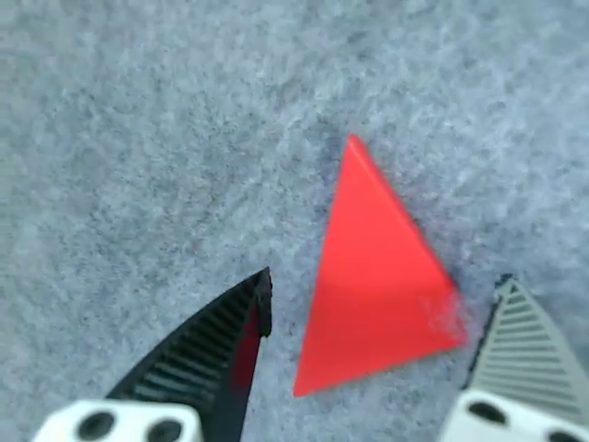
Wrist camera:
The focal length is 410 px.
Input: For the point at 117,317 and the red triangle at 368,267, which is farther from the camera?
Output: The point at 117,317.
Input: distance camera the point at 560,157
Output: 4.0 inches.
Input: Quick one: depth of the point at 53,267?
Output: 6.8 inches.
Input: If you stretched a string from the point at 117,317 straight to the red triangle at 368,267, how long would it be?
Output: 4.3 inches.
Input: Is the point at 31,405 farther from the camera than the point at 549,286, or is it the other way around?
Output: The point at 31,405.
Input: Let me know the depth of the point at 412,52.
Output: 4.1 inches.
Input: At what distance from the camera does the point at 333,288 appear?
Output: 5.0 inches.
